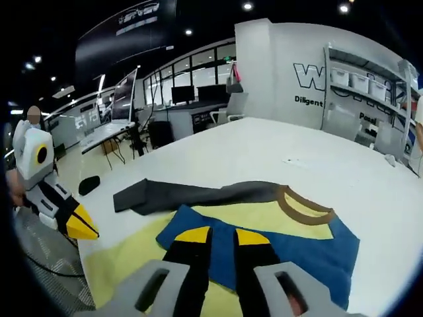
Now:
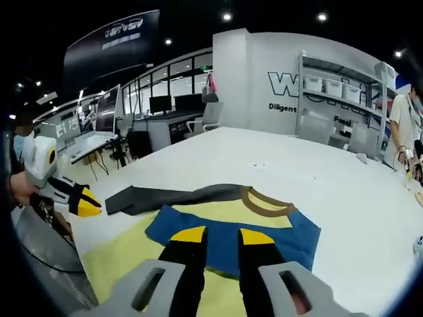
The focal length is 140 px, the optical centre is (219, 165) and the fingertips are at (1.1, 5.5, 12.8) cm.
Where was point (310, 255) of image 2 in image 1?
[349, 272]
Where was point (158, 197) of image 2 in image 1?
[177, 195]
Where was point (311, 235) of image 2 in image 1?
[351, 248]
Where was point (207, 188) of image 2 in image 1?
[237, 185]
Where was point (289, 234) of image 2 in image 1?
[329, 246]
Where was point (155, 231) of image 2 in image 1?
[168, 238]
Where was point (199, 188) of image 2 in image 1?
[228, 185]
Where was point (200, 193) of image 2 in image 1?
[229, 191]
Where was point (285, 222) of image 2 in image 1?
[325, 232]
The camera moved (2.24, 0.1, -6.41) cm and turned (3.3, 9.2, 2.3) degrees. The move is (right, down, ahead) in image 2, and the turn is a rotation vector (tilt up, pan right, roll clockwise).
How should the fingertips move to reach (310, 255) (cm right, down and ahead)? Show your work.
Match in image 1: (349, 272)
Lens distortion: too large to triangulate
Estimated depth ≈ 16.8 cm
Right of the camera ≈ 16.0 cm
Down from the camera ≈ 15.8 cm
Offset = (right, down, depth) - fingertips = (16.0, 15.8, 16.8) - (1.1, 5.5, 12.8) = (14.9, 10.3, 4.0) cm
Would the fingertips close on that exact spot? no
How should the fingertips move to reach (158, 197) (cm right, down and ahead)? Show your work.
Match in image 1: (177, 195)
Lens distortion: too large to triangulate
Estimated depth ≈ 32.9 cm
Right of the camera ≈ -15.6 cm
Down from the camera ≈ 8.3 cm
Offset = (right, down, depth) - fingertips = (-15.6, 8.3, 32.9) - (1.1, 5.5, 12.8) = (-16.7, 2.8, 20.1) cm
Would the fingertips close on that exact spot? no
